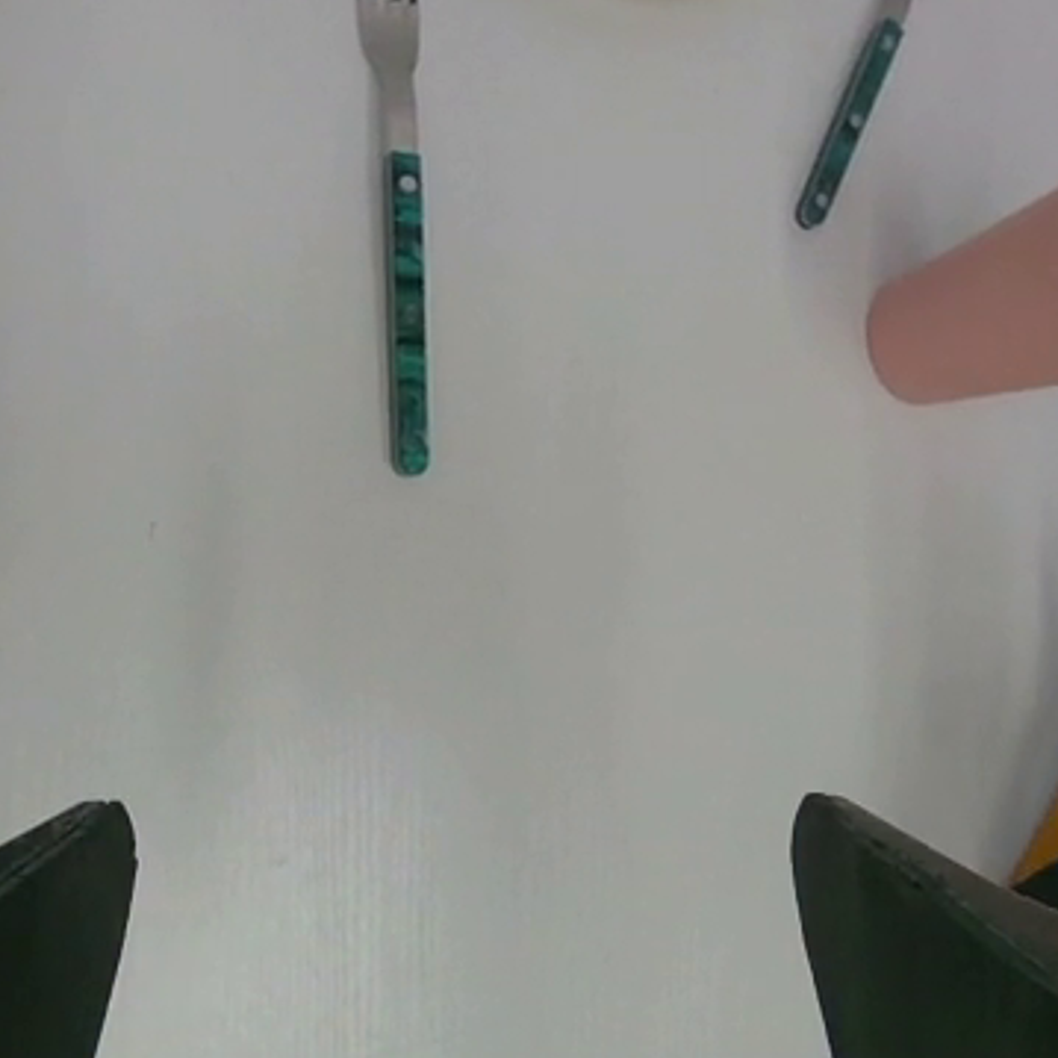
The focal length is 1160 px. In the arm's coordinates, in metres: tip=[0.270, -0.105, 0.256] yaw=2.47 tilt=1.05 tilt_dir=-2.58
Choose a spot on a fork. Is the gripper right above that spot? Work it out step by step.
Fork: at (393, 19)
Where the gripper would land: (83, 801)
Error right in the picture ~ 0.099 m
Error up in the picture ~ 0.285 m
Picture right, in the arm's axes = (cos(yaw), sin(yaw)) = (cos(2.47), sin(2.47)) = (-0.783, 0.622)
Picture up, in the arm's axes = (-sin(yaw), cos(yaw)) = (-0.622, -0.783)
Move = error right * picture right + error up * picture up = 0.099 * (-0.783, 0.622) + 0.285 * (-0.622, -0.783) = (-0.255, -0.162) m
Target = tip + move = (0.270, -0.105) + (-0.255, -0.162) = (0.015, -0.267) m
Distance to move = sqrt((-0.255)**2 + (-0.162)**2) = 0.302 m
Lined up (within 0.02 m)? 0.302 >= 0.02, so no
